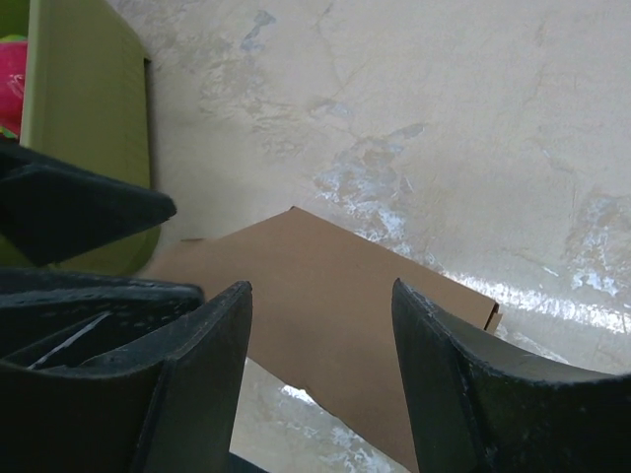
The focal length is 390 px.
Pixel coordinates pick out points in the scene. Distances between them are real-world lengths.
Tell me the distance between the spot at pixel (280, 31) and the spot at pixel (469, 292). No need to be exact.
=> 36 cm
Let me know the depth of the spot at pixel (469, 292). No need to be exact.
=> 30 cm
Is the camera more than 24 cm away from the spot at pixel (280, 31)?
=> yep
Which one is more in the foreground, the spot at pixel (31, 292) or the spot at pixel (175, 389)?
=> the spot at pixel (175, 389)
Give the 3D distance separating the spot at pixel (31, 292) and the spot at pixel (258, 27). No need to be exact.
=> 44 cm
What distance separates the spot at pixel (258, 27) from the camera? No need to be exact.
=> 46 cm
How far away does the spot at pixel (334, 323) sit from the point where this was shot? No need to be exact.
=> 33 cm
